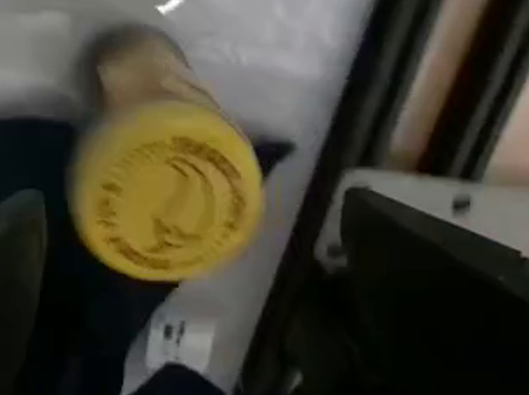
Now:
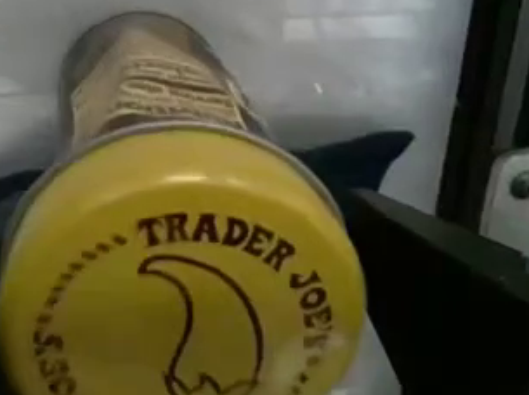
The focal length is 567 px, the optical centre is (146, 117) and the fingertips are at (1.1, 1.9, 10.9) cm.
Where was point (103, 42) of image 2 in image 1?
[128, 47]
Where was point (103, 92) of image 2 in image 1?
[139, 77]
